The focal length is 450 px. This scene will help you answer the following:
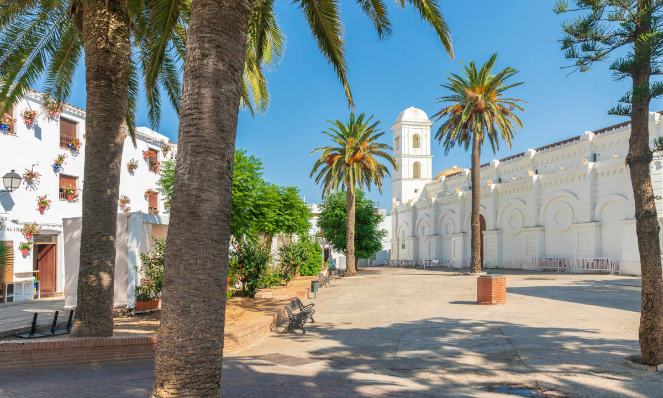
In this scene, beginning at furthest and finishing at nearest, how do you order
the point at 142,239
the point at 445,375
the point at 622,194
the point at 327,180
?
the point at 327,180 > the point at 622,194 > the point at 142,239 > the point at 445,375

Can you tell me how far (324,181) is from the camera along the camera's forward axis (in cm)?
3142

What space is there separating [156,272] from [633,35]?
37.7 feet

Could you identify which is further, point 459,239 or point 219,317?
point 459,239

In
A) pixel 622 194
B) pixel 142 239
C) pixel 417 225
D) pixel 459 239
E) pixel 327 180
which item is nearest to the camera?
pixel 142 239

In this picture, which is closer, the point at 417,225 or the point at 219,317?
the point at 219,317

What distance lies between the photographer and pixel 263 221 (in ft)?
58.0

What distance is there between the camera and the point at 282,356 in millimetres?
8789

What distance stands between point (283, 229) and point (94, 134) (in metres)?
18.3

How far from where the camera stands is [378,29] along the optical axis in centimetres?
830

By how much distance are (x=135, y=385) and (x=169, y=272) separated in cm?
329

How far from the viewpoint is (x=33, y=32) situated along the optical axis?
9.65 metres

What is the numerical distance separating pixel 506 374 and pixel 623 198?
72.2 ft

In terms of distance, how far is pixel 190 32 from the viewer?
398 cm

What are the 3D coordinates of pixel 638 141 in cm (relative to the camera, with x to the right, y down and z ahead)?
(504, -95, 734)

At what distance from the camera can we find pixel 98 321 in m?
7.74

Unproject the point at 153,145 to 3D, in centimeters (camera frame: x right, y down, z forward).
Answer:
(-1082, -324, 2720)

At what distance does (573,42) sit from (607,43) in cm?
56

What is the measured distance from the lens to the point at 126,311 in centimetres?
1173

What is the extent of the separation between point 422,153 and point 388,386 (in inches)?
2034

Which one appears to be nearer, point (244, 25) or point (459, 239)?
point (244, 25)

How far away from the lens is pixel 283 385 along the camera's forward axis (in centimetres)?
646

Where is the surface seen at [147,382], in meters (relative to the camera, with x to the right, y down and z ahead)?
(-2.54, 2.54, 6.19)
